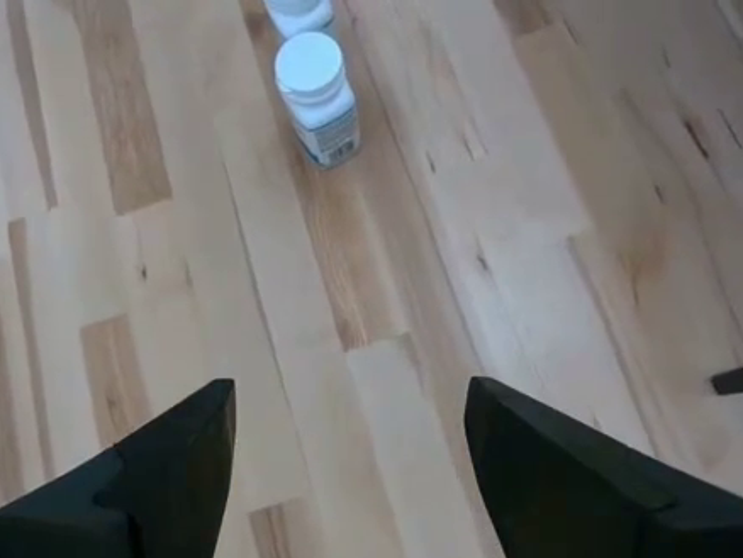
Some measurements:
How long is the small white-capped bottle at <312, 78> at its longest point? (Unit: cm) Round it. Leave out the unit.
9
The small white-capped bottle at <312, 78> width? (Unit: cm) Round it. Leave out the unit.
4
